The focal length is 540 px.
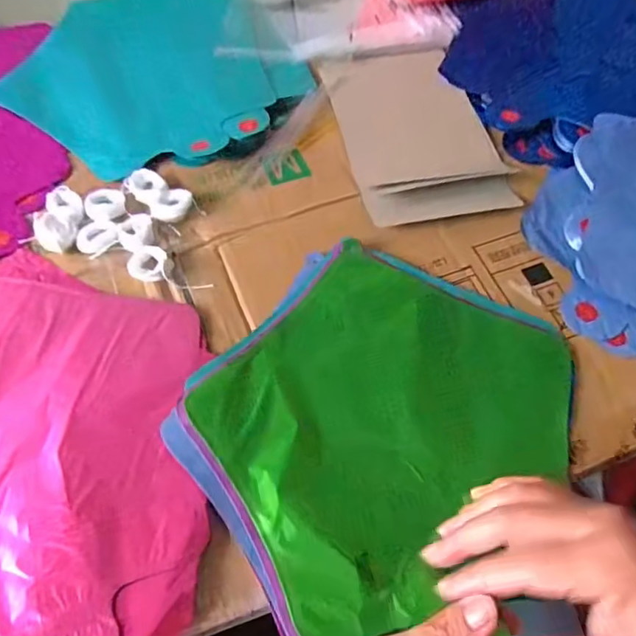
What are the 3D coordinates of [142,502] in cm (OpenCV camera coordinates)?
(-10.0, 10.5, 29.6)

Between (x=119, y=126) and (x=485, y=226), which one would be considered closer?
(x=485, y=226)

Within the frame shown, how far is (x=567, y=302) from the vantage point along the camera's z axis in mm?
383

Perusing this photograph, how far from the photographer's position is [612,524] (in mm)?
234

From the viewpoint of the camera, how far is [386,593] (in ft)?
0.899

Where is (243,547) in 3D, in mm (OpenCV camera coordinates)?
(-41, 127, 289)

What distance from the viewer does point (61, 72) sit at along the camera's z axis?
19.48 inches

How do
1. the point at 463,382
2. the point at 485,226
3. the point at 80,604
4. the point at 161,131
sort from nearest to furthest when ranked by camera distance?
1. the point at 80,604
2. the point at 463,382
3. the point at 485,226
4. the point at 161,131

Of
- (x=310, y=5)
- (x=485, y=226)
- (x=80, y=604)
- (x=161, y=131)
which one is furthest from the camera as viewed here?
(x=310, y=5)

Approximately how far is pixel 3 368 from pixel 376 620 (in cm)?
26.9

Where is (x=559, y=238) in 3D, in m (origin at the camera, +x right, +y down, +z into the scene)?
(0.175, -0.057, 0.405)

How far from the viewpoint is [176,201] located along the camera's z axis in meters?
0.410

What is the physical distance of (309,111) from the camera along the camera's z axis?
18.45 inches

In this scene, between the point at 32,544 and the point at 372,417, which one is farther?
the point at 372,417

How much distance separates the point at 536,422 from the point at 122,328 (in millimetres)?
271

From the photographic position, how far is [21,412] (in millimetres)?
319

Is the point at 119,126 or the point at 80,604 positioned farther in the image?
the point at 119,126

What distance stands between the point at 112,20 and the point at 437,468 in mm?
500

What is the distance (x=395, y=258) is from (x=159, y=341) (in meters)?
0.174

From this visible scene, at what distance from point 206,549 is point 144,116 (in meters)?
0.357

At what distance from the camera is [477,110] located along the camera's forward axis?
47.7cm

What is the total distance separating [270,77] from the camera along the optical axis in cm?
49.1

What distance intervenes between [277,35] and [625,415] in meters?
0.434
